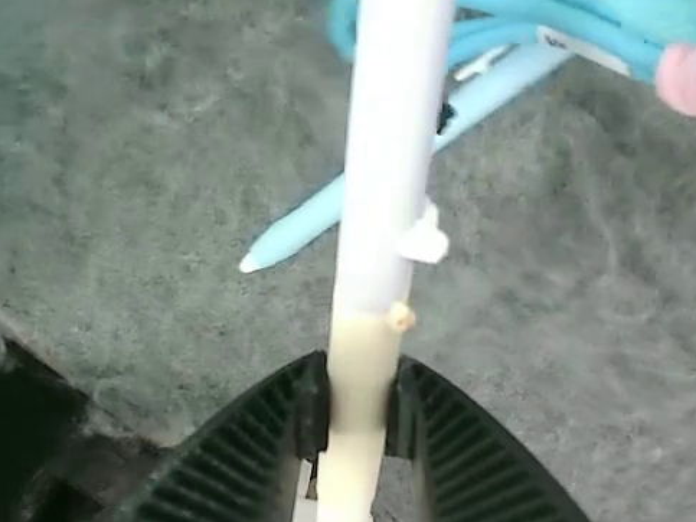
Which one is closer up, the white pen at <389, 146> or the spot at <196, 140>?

The white pen at <389, 146>

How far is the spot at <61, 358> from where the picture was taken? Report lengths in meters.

0.241 m

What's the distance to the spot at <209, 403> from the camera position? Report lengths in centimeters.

24.5 cm

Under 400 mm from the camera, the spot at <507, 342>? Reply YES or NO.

YES

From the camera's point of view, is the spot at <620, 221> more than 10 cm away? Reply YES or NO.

YES

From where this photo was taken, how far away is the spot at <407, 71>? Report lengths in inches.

3.9 in

